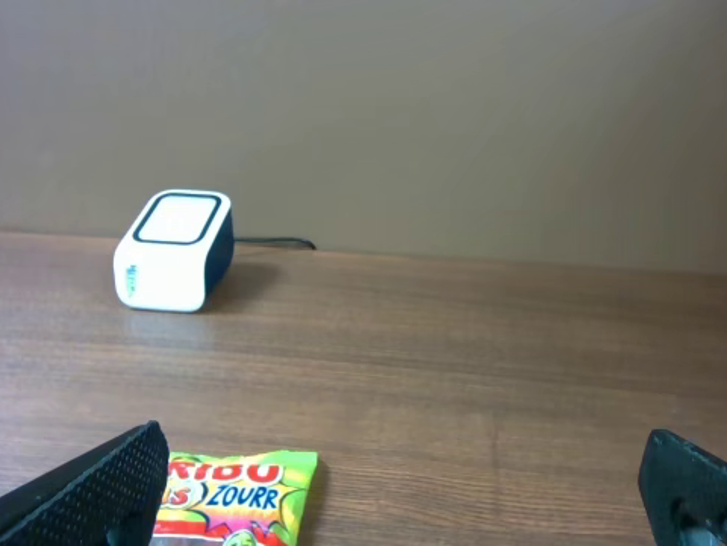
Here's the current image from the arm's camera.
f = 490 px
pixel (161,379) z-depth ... 0.407 meters
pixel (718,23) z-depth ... 0.492 meters
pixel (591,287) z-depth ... 0.569 meters
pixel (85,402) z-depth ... 0.383 meters
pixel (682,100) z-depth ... 0.530 meters
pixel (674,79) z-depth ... 0.521 meters
